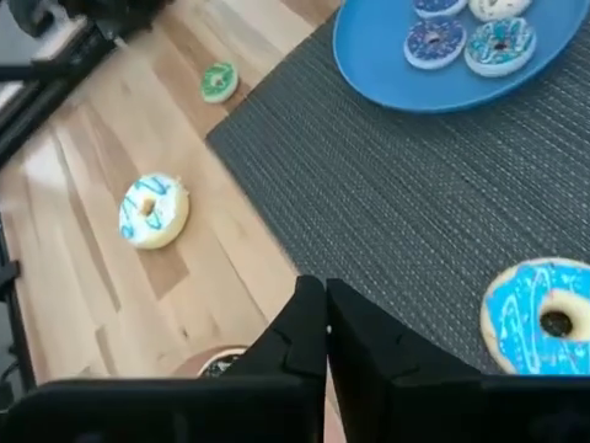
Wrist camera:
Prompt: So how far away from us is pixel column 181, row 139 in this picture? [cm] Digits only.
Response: 47.4

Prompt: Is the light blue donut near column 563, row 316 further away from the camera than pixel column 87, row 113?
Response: no

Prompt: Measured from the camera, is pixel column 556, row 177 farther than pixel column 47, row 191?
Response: no

